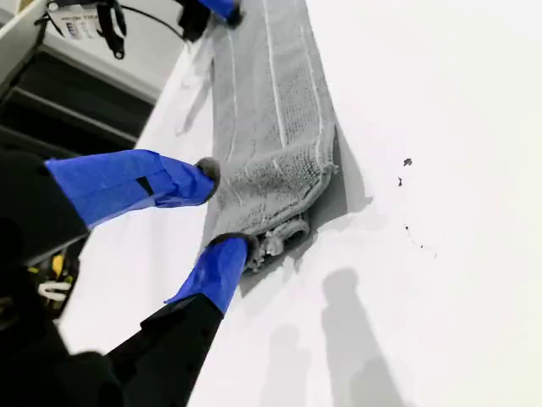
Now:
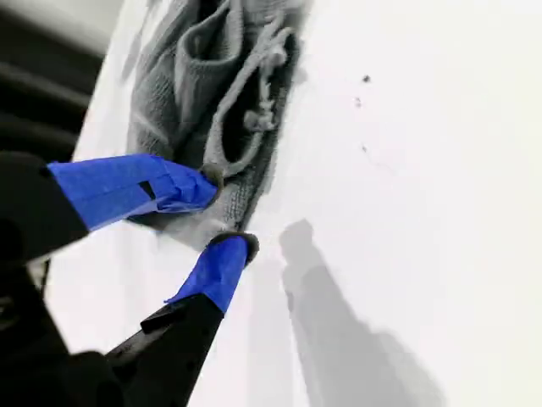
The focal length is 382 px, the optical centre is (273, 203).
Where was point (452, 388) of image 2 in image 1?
out of view
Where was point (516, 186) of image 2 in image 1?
out of view
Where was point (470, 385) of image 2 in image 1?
out of view
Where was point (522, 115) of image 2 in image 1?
out of view
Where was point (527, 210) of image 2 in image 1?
out of view
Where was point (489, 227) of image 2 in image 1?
out of view
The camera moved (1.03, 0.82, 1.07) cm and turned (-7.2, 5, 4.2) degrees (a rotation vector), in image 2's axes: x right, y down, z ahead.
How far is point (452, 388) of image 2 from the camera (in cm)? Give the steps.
In image 1: out of view, so can't triangulate
Estimated depth ≈ 10.1 cm
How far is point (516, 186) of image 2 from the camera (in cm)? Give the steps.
In image 1: out of view, so can't triangulate
Estimated depth ≈ 10.1 cm
